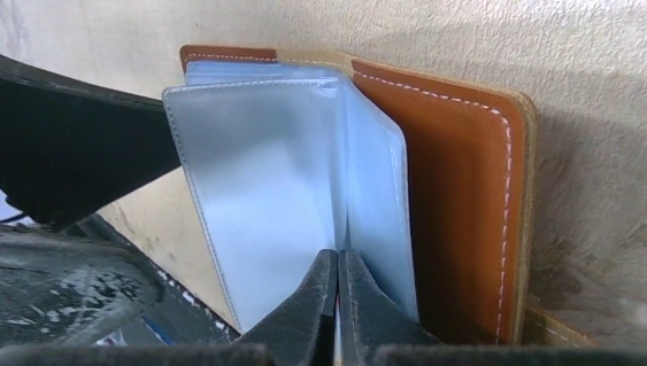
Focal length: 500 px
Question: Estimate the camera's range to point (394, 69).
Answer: About 11.7 cm from the camera.

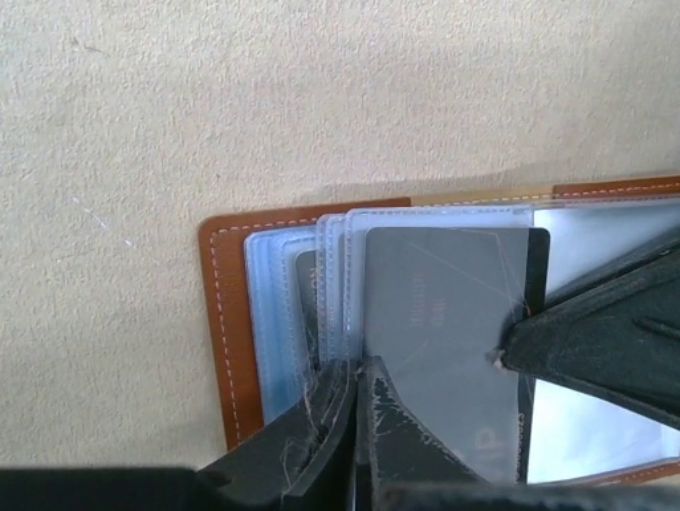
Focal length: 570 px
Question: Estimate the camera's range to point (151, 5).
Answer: About 13.4 cm from the camera.

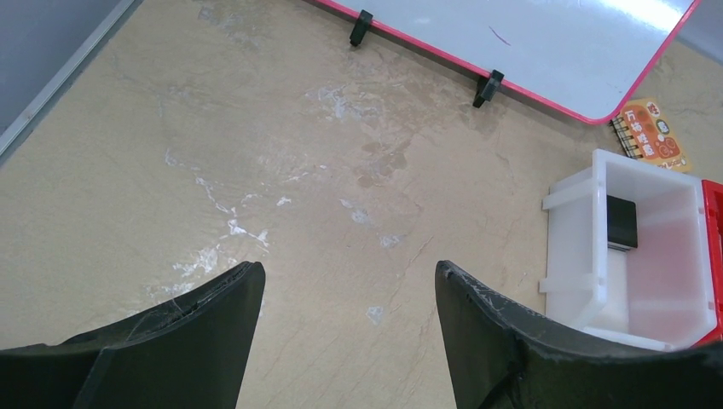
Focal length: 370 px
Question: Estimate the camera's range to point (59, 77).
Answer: About 33.2 cm from the camera.

